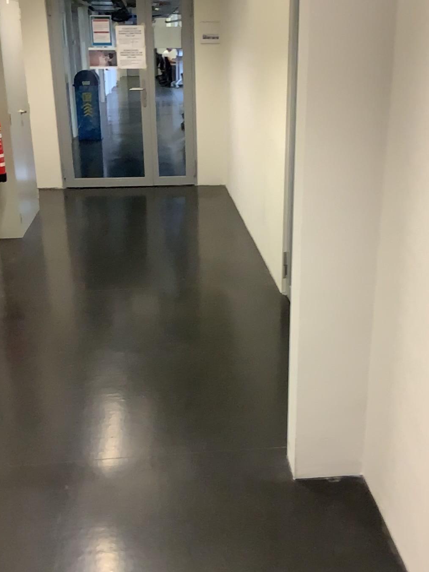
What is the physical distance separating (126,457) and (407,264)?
135 cm

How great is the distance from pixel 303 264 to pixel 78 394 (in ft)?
4.58

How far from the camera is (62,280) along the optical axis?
4576 millimetres

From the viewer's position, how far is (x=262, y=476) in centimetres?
253

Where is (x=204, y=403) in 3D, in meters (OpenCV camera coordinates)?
(-0.04, 0.53, 3.04)

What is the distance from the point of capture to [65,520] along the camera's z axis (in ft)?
7.59

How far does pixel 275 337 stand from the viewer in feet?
12.0

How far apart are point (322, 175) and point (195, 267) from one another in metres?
2.72

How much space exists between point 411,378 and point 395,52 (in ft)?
3.21

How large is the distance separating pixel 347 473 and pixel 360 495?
110mm

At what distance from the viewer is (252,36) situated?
192 inches

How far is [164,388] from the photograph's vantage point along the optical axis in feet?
10.4

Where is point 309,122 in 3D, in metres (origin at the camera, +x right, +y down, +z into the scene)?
(0.30, -0.51, 2.09)

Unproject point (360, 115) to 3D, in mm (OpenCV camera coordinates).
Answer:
(451, -527, 2064)

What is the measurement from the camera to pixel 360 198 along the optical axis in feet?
7.09

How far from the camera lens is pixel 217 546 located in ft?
7.20

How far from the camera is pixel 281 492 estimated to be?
244 centimetres
